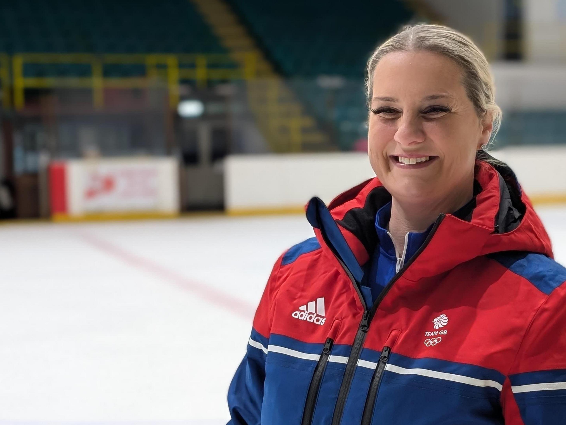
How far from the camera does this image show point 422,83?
48.6 inches

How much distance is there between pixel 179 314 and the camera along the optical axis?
15.1 ft

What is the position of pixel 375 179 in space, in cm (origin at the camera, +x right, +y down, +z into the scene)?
(18, -6, 149)

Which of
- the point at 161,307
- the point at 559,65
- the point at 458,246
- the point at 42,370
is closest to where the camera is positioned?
the point at 458,246

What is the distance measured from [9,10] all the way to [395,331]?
54.9ft

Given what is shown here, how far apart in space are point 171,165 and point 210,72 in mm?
3419

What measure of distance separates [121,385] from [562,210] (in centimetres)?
925

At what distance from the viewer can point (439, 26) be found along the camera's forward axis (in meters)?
1.32

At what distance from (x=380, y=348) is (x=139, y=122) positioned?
11.0m

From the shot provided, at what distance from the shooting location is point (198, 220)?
36.5 ft

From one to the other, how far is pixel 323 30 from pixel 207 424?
16.0 metres

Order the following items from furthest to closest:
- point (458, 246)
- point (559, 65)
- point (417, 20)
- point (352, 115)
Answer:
point (417, 20)
point (559, 65)
point (352, 115)
point (458, 246)

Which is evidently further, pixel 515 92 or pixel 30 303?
pixel 515 92

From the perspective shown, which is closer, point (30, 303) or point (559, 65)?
point (30, 303)

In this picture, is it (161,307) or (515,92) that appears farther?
(515,92)

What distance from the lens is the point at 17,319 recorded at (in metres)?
4.57

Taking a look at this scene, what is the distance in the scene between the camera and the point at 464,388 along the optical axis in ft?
3.69

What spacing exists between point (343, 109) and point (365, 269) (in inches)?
425

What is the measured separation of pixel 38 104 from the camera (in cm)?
1169

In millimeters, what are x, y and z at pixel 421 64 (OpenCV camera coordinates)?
(221, -236, 1228)

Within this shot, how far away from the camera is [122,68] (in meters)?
14.5

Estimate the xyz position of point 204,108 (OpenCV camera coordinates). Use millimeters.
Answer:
(-1231, -1641, 12206)

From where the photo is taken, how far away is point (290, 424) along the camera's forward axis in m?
1.28
